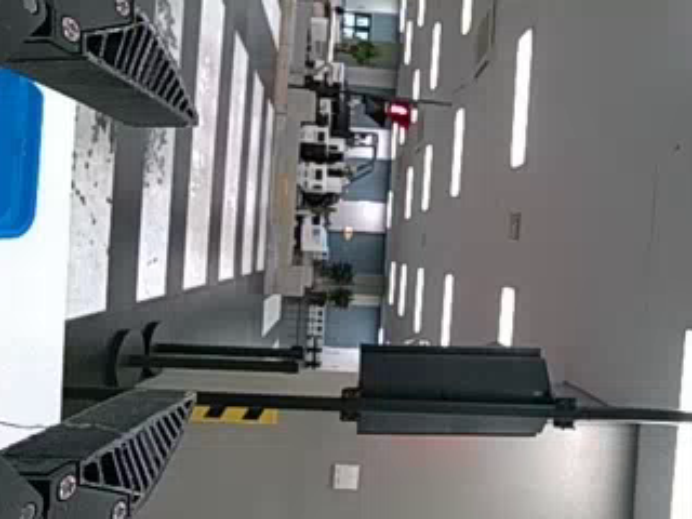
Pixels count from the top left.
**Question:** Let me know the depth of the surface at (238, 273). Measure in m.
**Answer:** 4.61 meters.

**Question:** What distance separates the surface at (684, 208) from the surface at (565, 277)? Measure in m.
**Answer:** 1.17 meters.

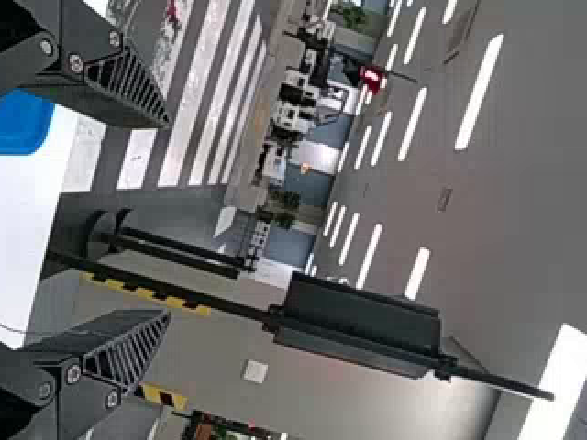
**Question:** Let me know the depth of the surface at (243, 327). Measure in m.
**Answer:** 2.34 meters.

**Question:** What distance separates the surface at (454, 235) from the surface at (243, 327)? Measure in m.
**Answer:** 2.29 meters.

